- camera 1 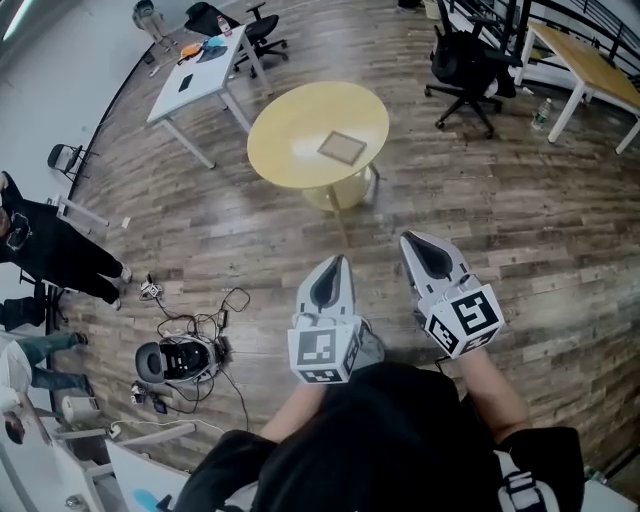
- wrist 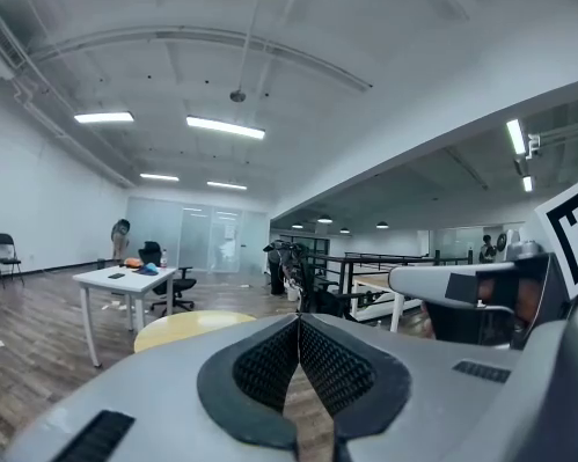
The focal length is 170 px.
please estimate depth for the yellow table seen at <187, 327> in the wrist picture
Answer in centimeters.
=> 73
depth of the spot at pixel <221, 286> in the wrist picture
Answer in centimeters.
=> 426
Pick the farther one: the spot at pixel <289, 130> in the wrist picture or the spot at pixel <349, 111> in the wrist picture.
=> spot at pixel <289, 130> in the wrist picture
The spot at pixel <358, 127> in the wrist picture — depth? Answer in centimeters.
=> 230
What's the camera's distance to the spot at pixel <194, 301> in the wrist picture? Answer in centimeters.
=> 292
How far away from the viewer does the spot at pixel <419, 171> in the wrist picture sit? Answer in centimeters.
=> 435
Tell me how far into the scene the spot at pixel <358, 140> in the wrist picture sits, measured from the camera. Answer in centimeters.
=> 228
